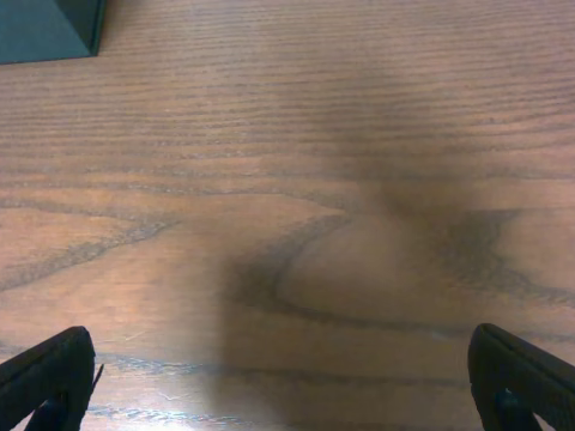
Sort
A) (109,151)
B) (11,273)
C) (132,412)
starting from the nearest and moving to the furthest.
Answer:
(132,412), (11,273), (109,151)

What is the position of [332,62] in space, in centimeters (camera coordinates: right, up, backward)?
(2.4, 8.3, -21.2)

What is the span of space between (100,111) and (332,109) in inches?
4.87

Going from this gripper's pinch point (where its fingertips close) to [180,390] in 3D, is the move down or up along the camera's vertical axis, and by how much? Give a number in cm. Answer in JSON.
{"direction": "down", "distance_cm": 3.7}

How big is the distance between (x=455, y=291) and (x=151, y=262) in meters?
0.134

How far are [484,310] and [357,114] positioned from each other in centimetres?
10.9

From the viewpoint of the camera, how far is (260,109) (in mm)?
202

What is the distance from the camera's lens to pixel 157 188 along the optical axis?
18.8 centimetres

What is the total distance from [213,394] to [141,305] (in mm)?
49

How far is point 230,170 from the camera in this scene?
7.49 inches

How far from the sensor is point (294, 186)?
18.7 cm

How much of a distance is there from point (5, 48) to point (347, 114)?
189 mm

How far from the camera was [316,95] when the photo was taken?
0.205 metres

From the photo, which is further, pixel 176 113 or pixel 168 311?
pixel 176 113

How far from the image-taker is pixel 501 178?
0.186m

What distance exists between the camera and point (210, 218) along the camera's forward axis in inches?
7.16

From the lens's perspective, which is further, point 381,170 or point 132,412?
point 381,170

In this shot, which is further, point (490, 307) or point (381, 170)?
point (381, 170)

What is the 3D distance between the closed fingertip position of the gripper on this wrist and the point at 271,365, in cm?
7.0

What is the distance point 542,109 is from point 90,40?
0.245 metres

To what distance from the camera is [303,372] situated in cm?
15.8

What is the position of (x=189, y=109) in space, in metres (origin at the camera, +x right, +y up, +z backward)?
(-0.052, 0.056, -0.203)

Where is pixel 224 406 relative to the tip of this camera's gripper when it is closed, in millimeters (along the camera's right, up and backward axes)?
(-22, -42, -59)

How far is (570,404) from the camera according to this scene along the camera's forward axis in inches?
2.43

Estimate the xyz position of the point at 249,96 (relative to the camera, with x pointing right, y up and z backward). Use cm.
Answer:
(-2.0, 6.3, -20.5)

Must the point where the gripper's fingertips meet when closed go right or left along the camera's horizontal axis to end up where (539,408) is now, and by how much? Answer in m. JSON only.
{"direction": "right", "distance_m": 0.046}

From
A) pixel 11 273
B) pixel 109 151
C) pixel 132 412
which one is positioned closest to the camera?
pixel 132 412
